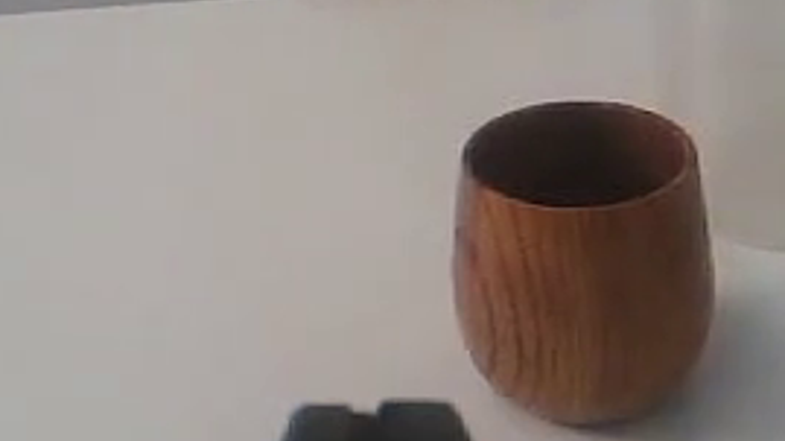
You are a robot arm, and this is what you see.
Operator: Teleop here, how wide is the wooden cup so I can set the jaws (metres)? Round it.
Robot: 0.07 m
